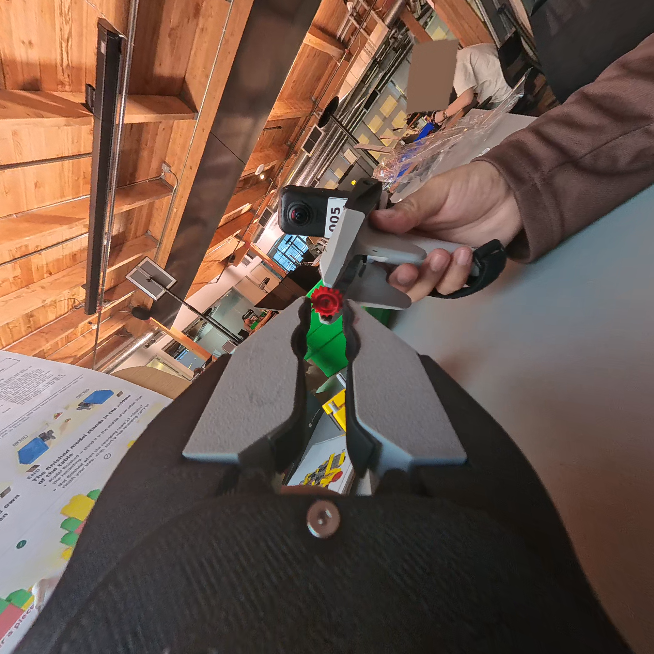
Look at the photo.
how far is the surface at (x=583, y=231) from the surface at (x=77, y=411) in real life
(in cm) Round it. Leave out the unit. 57
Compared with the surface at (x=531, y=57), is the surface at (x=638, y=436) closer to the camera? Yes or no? yes
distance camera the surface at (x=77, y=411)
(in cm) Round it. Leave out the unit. 35
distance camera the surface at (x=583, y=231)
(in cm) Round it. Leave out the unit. 21
